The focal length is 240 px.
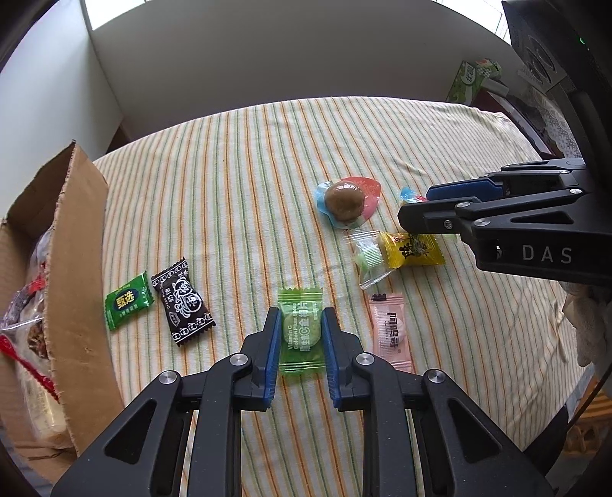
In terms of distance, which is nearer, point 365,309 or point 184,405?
point 184,405

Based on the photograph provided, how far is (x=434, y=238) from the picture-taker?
145 millimetres

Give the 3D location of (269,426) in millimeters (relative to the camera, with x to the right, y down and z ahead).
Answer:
(-17, 93, 100)

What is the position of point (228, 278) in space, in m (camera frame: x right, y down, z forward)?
(-0.044, 0.015, 0.137)

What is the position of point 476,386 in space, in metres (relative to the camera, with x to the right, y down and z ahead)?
(0.117, 0.090, 0.105)

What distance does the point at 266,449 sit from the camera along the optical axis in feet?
0.308

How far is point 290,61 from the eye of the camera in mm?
466

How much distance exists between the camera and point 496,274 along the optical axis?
14.0cm

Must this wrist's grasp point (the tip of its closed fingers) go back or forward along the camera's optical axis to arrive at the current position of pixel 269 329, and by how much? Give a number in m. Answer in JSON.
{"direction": "back", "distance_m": 0.034}

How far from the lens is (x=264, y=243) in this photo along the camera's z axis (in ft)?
0.481

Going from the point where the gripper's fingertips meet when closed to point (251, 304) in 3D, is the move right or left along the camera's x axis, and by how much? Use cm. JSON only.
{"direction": "left", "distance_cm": 2.8}

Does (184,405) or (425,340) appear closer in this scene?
(184,405)

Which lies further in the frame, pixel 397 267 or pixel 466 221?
pixel 397 267

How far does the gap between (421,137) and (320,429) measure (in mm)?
265

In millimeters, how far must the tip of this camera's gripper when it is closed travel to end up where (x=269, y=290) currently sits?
23

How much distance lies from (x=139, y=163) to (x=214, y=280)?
0.507 ft

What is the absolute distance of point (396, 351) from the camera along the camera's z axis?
0.384 ft

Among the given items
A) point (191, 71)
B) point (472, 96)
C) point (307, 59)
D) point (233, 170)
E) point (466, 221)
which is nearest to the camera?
point (466, 221)

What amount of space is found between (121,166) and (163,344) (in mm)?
187

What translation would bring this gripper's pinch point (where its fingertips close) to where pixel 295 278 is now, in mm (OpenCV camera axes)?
(-3, -20, 7)

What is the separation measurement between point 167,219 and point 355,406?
0.164 m

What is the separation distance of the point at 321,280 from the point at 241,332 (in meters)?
0.055

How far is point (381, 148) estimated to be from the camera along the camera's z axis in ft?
0.616

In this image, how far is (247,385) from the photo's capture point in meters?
0.067

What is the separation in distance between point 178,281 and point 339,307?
3.86 inches

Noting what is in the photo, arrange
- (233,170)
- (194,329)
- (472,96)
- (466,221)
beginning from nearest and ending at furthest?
1. (466,221)
2. (194,329)
3. (233,170)
4. (472,96)

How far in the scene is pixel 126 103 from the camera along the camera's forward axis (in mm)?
407
